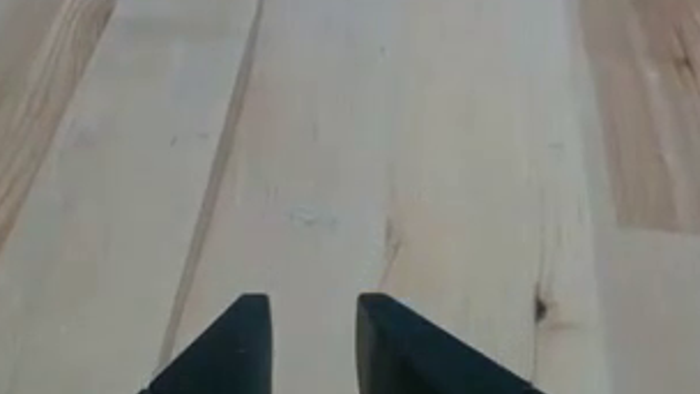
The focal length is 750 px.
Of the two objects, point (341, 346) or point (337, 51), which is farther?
point (337, 51)

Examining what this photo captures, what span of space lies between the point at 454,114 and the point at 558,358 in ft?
0.239

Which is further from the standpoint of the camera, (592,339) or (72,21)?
(72,21)

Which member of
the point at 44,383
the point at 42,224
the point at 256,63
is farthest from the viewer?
the point at 256,63

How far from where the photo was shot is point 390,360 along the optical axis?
0.088 meters

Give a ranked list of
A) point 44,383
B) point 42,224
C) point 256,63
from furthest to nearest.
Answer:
1. point 256,63
2. point 42,224
3. point 44,383

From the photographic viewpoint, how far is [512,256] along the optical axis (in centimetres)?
17.8

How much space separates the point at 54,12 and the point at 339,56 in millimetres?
93

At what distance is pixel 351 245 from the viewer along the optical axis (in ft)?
0.582

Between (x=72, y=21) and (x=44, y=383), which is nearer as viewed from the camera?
(x=44, y=383)

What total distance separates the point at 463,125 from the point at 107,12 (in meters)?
0.116

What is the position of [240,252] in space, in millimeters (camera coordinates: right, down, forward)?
(-26, 13, 174)

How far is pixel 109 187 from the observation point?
18.4cm

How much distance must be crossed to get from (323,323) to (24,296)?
69 mm

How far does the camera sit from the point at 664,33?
0.757ft

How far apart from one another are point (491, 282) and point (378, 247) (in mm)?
26

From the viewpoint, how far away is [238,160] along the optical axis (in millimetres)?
193

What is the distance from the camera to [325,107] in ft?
0.675

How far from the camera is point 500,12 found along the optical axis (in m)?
0.235

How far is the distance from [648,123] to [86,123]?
15.0 centimetres

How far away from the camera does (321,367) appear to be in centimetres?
15.7

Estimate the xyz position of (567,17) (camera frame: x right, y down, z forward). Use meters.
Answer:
(0.064, -0.054, 0.234)

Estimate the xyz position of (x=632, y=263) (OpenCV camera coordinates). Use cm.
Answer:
(6.3, 1.5, 17.9)
